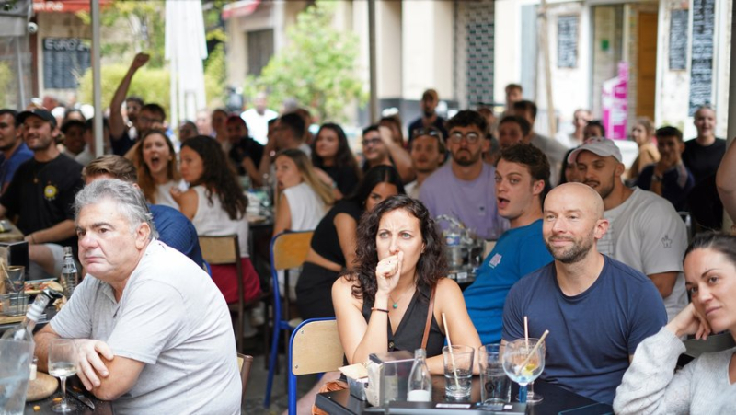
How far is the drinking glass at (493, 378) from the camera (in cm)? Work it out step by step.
Opposite edges: (493, 343), (497, 405)
Actual span: about 18.9 cm
Span in the image = sqrt((497 - 493)^2 + (405 - 343)^2) = 62 px
Focal length: about 880 px
Distance = focal length * actual span / span in the image = 880 * 18.9 / 62 = 268.3 cm
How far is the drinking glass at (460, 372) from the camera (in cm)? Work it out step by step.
Opposite edges: (458, 345), (458, 400)
Actual span: about 17.2 cm
Span in the image = 400 - 345 = 55 px
Distance = focal length * actual span / span in the image = 880 * 17.2 / 55 = 275.2 cm
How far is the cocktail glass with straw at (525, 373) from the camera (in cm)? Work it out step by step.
Opposite edges: (521, 339), (521, 402)
Actual span: about 19.3 cm
Span in the image = 402 - 339 = 63 px
Distance = focal length * actual span / span in the image = 880 * 19.3 / 63 = 269.6 cm
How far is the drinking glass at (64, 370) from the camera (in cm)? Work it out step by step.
Opposite edges: (62, 338), (62, 413)
Actual span: about 23.4 cm
Span in the image = 413 - 338 = 75 px
Distance = focal length * actual span / span in the image = 880 * 23.4 / 75 = 274.6 cm
